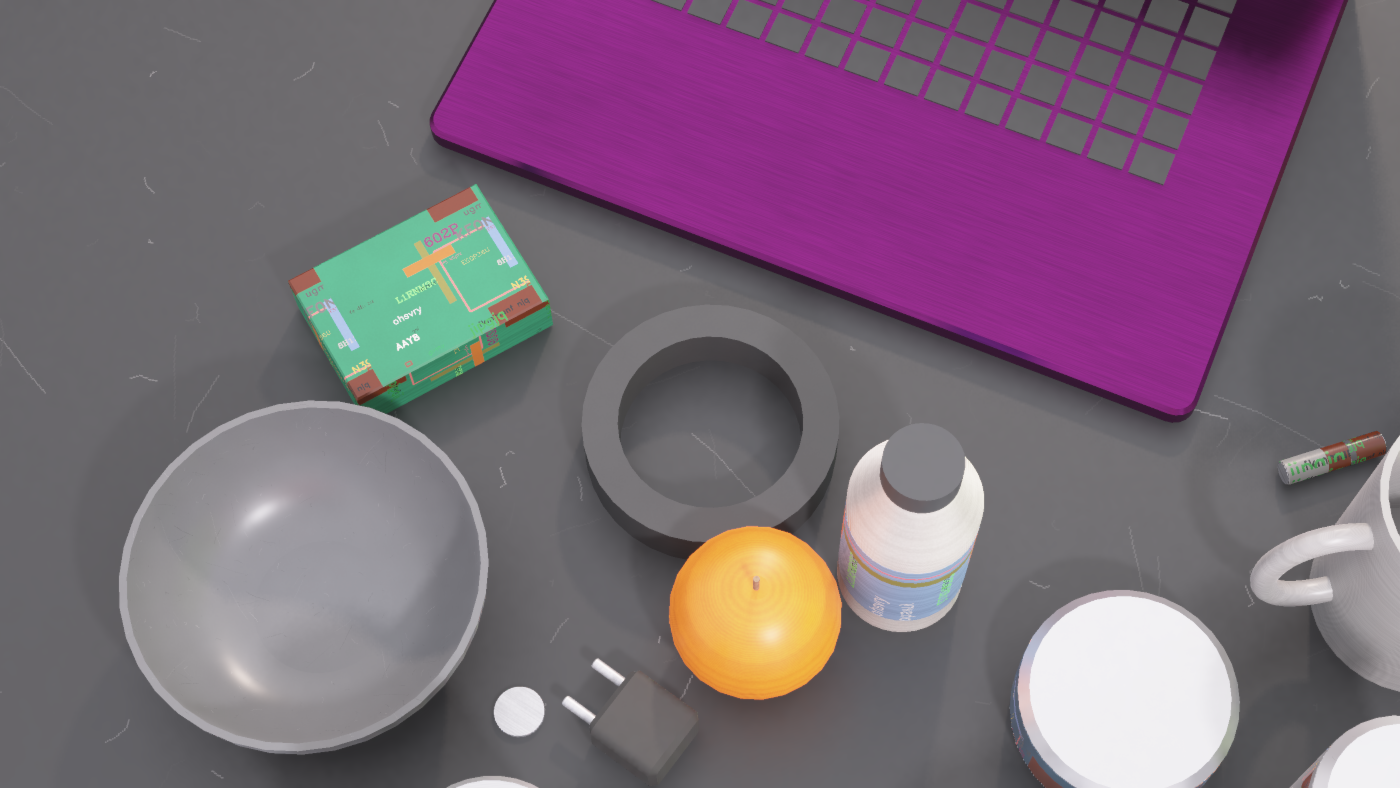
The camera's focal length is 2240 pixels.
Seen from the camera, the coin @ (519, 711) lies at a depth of 89 centimeters.
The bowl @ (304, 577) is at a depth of 91 centimeters.
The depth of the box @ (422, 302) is 93 centimeters.
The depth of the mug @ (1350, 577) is 85 centimeters.
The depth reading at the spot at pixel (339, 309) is 93 centimeters.
